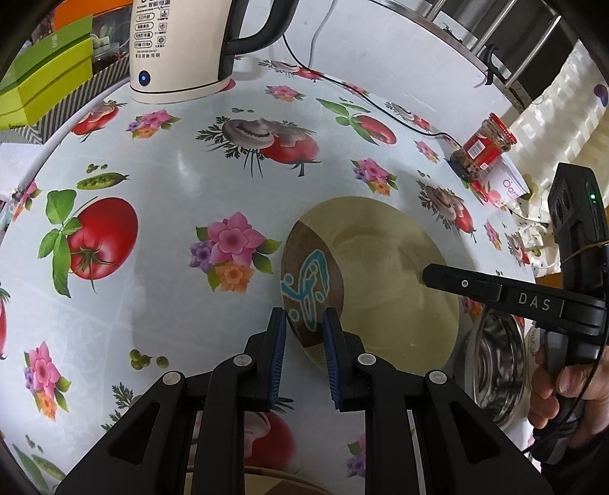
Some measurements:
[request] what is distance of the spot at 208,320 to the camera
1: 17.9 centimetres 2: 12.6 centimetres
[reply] 2
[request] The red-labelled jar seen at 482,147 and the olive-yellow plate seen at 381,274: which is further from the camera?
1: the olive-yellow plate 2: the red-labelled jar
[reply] 2
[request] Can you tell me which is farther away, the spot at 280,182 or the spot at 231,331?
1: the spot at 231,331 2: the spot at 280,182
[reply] 2
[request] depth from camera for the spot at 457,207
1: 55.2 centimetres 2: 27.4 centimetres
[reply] 2
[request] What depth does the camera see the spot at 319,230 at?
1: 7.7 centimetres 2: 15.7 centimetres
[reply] 2
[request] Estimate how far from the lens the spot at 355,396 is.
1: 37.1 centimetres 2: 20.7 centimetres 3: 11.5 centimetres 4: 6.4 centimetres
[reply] 4
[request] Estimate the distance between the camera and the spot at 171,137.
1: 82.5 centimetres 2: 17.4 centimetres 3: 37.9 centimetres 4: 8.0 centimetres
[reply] 2
